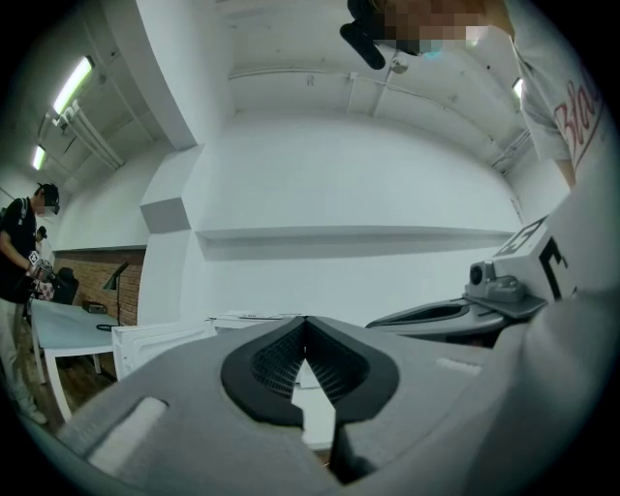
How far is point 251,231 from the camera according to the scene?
85.0cm

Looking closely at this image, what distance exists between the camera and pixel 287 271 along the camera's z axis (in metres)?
0.905

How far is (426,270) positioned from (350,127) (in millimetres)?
1578

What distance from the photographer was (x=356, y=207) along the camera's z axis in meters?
0.903

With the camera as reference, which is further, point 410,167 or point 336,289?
point 410,167

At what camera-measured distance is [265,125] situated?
1.224m

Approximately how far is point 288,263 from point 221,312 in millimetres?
538

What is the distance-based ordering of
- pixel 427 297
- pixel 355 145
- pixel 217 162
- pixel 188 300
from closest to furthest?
pixel 188 300, pixel 427 297, pixel 217 162, pixel 355 145

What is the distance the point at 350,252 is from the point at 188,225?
106.3 cm

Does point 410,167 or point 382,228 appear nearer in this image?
point 382,228

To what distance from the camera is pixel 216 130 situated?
1.044 metres

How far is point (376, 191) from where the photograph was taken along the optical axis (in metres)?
0.969

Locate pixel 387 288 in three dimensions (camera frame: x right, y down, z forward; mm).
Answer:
(520, 280, 894)

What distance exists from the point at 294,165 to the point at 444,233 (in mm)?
1408

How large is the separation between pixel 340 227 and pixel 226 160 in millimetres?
1078

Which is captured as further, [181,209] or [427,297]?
[427,297]

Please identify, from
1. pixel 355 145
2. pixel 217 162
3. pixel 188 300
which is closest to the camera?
pixel 188 300

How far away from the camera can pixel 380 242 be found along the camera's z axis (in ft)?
3.280

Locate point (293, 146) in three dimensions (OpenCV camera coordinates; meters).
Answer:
(-0.139, -0.849, 1.096)

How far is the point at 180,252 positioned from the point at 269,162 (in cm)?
88.4

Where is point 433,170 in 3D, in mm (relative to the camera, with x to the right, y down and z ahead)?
(1303, -797, 1160)

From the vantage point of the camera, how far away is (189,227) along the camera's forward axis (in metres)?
0.759

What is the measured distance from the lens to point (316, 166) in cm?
102.0
